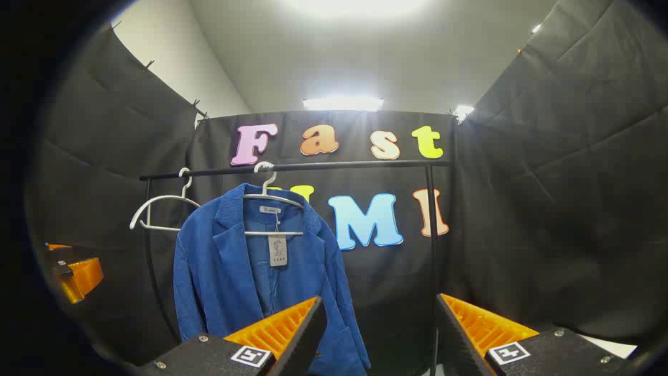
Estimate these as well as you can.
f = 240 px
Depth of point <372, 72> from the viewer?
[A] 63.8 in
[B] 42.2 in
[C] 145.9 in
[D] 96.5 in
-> [D] 96.5 in
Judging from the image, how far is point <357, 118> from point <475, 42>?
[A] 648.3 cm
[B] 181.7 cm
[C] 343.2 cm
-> [B] 181.7 cm
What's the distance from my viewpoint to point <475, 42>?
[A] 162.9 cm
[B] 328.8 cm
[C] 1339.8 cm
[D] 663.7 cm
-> [A] 162.9 cm
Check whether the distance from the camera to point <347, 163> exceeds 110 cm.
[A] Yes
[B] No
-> [B] No
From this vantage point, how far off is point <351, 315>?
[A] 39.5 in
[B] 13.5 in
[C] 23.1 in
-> [C] 23.1 in
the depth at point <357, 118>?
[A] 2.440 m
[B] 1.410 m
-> [B] 1.410 m
